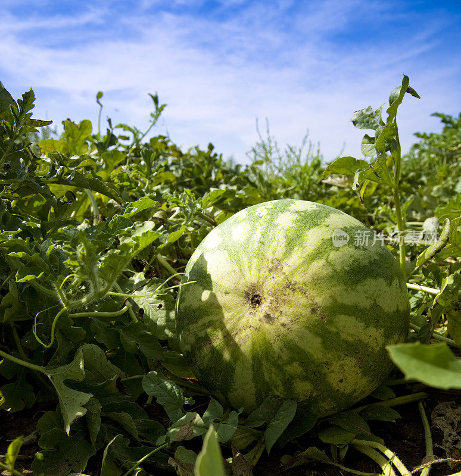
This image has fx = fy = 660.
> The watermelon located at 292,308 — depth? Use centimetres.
The watermelon located at 292,308 sits about 67.2cm away.
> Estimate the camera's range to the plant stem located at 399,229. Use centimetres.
About 85.4cm from the camera.
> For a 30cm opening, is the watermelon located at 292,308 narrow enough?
Yes.
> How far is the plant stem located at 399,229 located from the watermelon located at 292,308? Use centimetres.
Around 25.4cm, point to point.
